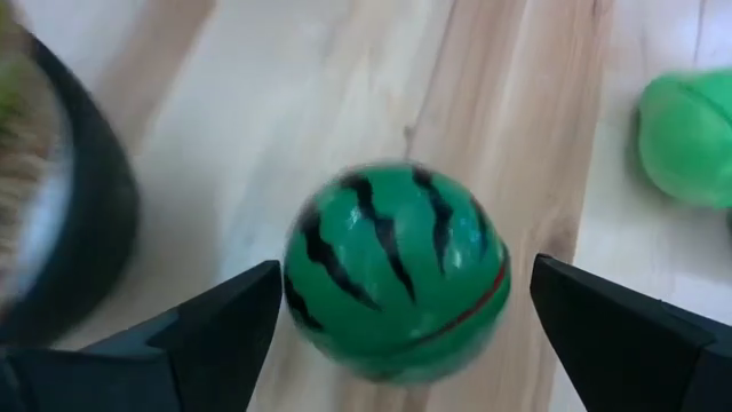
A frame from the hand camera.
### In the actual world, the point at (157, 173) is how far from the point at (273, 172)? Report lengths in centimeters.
approx. 4.3 centimeters

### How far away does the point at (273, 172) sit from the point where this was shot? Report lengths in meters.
approx. 0.144 meters

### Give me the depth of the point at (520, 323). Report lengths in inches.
approx. 5.5 inches

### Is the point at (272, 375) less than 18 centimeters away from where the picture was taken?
yes

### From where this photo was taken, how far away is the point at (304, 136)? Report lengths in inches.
approx. 5.9 inches

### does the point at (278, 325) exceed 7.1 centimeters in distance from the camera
yes

